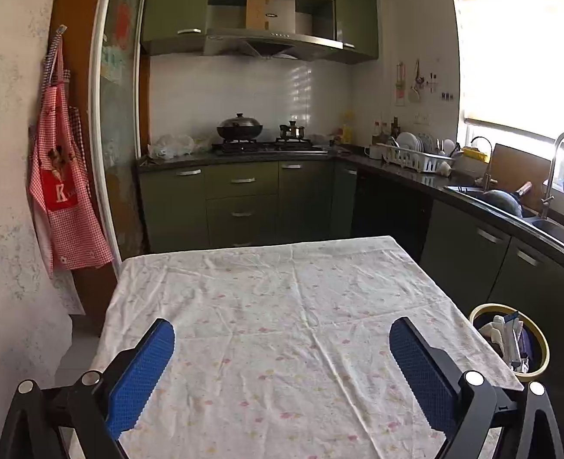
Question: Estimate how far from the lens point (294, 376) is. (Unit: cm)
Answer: 29 centimetres

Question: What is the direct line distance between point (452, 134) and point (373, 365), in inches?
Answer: 65 inches

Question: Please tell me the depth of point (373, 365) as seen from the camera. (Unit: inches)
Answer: 12 inches

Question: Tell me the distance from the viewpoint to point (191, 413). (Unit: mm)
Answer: 232 millimetres

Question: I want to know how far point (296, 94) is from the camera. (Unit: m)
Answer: 2.05 metres

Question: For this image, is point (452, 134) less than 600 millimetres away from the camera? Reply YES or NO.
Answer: NO

